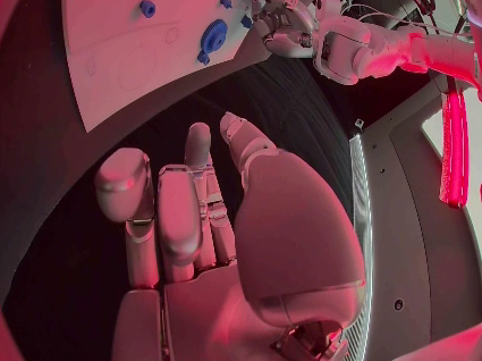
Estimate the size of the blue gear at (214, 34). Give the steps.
Actual size ≈ 5.5 cm
Edge pixels: (205, 51), (223, 22)
Apparent size = sqrt((223 - 205)^2 + (51 - 22)^2) = 34 px
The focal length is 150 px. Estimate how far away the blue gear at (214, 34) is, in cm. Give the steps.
Depth = focal length * actual size / apparent size = 150 * 5.5 / 34 = 24.3 cm
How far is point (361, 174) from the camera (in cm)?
173.4
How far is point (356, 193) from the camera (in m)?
1.596
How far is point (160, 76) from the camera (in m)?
0.220
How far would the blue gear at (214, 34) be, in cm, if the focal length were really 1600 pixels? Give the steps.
Depth = focal length * actual size / apparent size = 1600 * 5.5 / 34 = 258.8 cm
